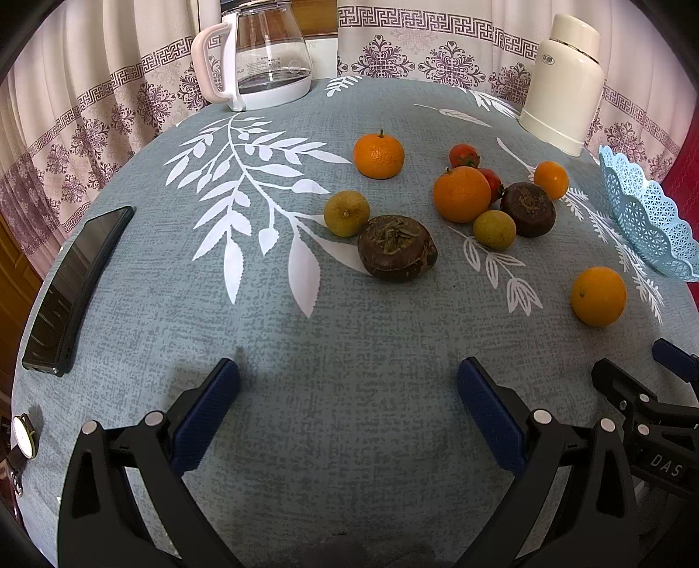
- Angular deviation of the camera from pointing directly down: 36°
